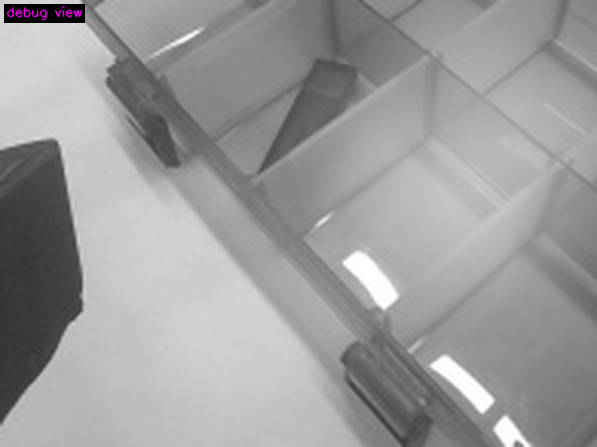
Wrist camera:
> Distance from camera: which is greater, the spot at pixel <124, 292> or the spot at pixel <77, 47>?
The spot at pixel <77, 47>.
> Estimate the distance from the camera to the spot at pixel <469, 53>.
19.7 centimeters.
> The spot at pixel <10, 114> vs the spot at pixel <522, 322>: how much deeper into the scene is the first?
6.1 centimeters.
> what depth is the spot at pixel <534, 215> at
17.8 centimeters.
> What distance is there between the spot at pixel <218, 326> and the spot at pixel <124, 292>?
3.2 centimeters.
